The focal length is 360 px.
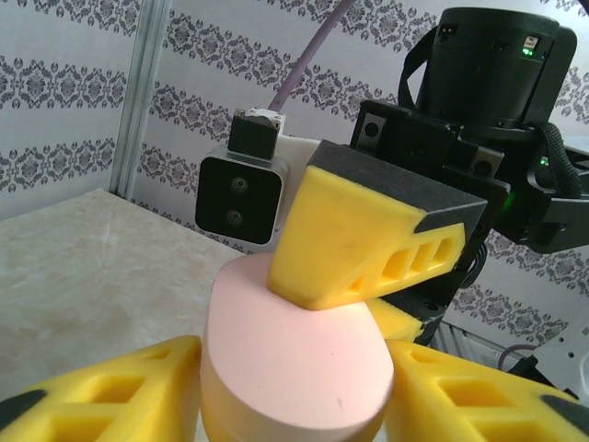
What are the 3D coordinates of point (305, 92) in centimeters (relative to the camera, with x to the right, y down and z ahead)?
(3.1, -24.5, 67.4)

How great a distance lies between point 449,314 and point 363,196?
29.52 inches

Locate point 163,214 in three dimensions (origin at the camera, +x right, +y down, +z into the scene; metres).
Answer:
(-0.284, -0.023, 0.823)

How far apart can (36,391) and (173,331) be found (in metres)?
0.436

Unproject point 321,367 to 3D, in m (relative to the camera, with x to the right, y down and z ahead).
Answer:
(0.007, 0.028, 0.071)

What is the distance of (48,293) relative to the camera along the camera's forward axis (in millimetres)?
454

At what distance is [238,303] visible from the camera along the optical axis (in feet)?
0.272

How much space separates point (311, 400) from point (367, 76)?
66.2cm

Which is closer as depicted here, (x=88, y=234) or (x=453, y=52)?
(x=453, y=52)

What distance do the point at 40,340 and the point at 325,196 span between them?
43.2cm

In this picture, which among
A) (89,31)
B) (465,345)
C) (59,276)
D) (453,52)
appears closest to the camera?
(453,52)

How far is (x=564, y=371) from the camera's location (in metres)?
0.387

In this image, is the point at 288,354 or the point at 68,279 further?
the point at 68,279

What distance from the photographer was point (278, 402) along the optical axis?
0.063 m

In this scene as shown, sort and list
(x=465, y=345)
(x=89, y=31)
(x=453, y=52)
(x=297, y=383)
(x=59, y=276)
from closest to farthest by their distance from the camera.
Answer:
(x=297, y=383) < (x=453, y=52) < (x=59, y=276) < (x=89, y=31) < (x=465, y=345)

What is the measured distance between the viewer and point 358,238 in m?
0.087

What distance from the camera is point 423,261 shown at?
0.106m

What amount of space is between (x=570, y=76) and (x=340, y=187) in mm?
694

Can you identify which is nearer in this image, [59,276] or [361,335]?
[361,335]

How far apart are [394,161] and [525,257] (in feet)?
2.201

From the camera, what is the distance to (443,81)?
18.8 centimetres

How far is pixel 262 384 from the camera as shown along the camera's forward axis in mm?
65

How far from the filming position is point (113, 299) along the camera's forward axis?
0.484 m
